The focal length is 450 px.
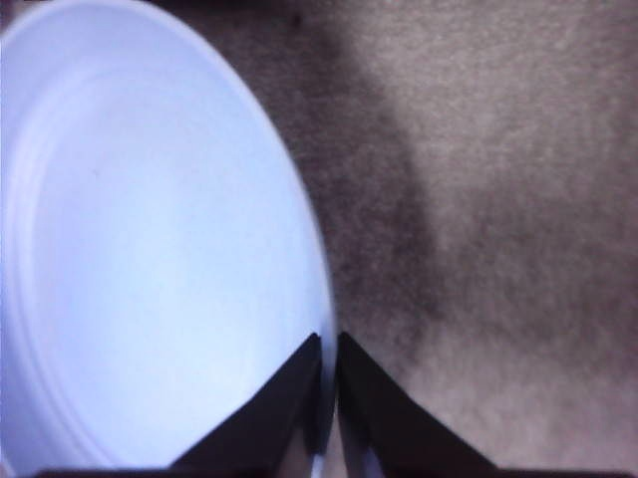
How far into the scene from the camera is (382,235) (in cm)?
13.7

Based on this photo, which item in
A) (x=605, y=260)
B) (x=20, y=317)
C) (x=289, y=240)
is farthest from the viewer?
(x=20, y=317)

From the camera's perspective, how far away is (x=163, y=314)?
16.8 cm

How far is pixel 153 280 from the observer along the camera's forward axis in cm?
16.9

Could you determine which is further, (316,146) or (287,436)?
(316,146)

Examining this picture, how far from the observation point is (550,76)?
116 mm

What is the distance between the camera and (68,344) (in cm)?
19.2

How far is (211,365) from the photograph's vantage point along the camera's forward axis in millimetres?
157

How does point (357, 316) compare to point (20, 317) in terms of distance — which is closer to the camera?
point (357, 316)

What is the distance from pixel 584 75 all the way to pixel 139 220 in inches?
5.89

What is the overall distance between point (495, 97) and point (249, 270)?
0.292ft

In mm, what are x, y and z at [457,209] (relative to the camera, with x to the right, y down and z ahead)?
(37, -8, 128)

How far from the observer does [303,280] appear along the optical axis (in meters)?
0.136

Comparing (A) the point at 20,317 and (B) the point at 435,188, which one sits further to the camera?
(A) the point at 20,317

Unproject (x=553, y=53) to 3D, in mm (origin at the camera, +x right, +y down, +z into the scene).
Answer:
(57, -47, 115)

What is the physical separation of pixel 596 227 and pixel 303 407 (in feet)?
0.279

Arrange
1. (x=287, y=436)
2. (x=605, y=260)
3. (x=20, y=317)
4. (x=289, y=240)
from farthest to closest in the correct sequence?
(x=20, y=317), (x=289, y=240), (x=605, y=260), (x=287, y=436)

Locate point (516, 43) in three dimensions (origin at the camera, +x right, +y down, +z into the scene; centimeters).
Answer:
(4.9, -5.1, 11.8)

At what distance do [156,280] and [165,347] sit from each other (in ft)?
0.082

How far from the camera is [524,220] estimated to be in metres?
0.120

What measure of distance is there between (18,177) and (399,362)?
173mm

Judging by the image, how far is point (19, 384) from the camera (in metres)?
0.191

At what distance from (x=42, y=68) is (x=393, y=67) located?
12.7cm
